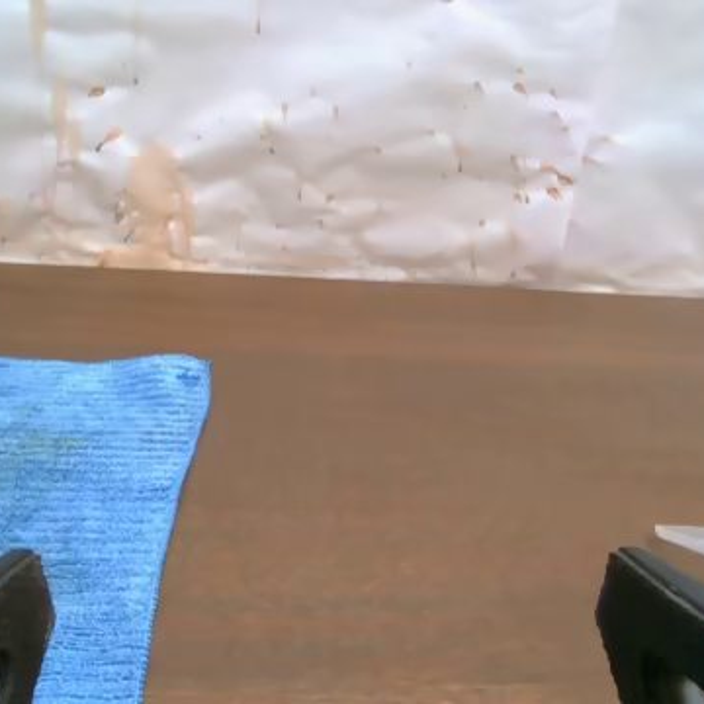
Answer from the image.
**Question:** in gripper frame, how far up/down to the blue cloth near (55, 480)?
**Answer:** down: 142mm

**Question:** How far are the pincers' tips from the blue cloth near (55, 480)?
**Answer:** around 288mm

